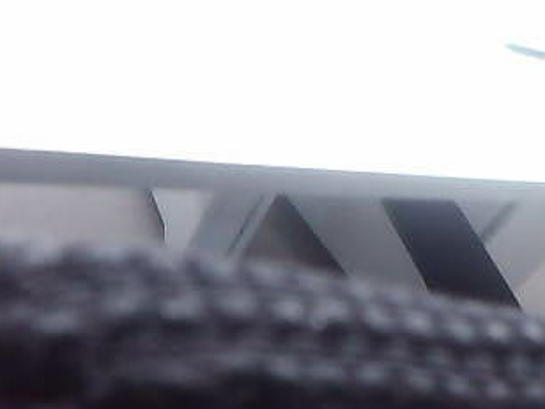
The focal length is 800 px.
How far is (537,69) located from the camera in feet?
2.36

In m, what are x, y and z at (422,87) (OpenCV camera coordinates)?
(0.111, -0.087, 0.599)

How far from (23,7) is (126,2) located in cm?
6.6

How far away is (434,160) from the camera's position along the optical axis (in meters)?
0.54

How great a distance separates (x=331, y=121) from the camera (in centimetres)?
51.6

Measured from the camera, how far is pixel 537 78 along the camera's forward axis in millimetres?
707

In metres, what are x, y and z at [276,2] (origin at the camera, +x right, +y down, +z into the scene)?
(0.004, -0.142, 0.589)

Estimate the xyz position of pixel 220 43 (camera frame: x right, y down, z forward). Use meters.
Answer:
(-0.031, -0.100, 0.520)

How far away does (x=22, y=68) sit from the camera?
0.43m

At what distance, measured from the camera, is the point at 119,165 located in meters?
0.42

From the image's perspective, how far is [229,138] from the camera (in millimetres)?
459

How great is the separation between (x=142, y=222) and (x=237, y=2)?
1.01 m

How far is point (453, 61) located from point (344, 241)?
0.97 meters

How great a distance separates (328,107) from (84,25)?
0.15 metres

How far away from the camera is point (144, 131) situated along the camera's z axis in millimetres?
432

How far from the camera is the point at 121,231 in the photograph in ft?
4.91

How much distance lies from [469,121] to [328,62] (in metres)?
0.12

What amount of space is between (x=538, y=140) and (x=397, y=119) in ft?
0.48
